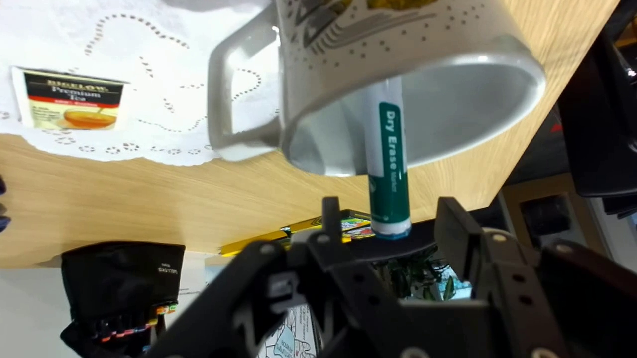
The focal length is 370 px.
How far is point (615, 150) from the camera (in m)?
0.687
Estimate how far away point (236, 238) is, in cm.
79.8
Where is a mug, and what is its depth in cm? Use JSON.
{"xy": [445, 44], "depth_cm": 9.3}
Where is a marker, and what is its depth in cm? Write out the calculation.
Position in the image: (383, 93)
Endpoints: (367, 159), (405, 157)
Span in the image = sqrt((405 - 367)**2 + (159 - 157)**2) = 38 px
True span ~ 1.6 cm
Depth = focal length * true span / span in the image = 370 * 1.6 / 38 = 15.6 cm
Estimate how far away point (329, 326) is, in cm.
10.6
